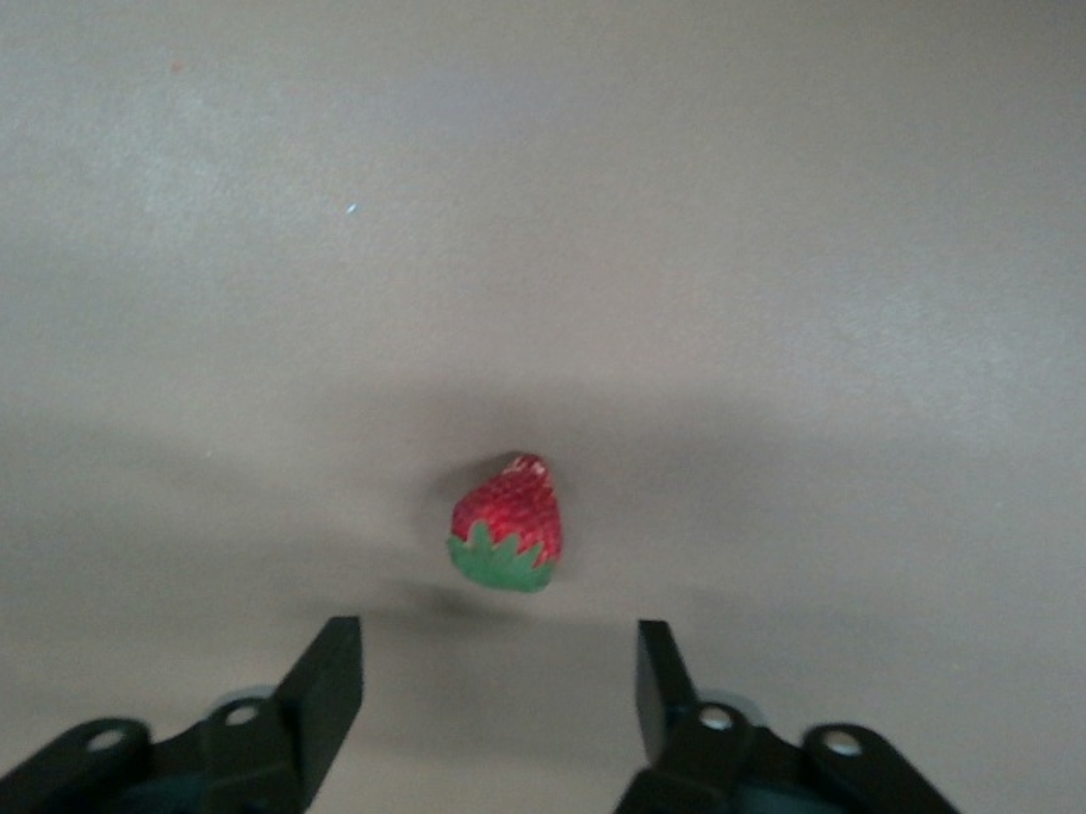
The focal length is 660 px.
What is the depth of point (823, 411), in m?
0.20
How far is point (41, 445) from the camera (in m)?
0.18
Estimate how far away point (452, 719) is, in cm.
20.0
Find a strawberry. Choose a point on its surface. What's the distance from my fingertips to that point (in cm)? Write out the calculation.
Where the fingertips would meet: pixel (504, 648), depth ≈ 16.4 cm
Strawberry: pixel (506, 526), depth ≈ 16.5 cm
Ahead = object depth − fingertip depth = 16.5 − 16.4 = 0.1 cm
Right of the fingertips ≈ 0.1 cm
Down from the fingertips ≈ -3.0 cm
Total distance = √(ahead² + right² + down²) = √(0.1² + 0.1² + (-3.0)²) = 3.0 cm
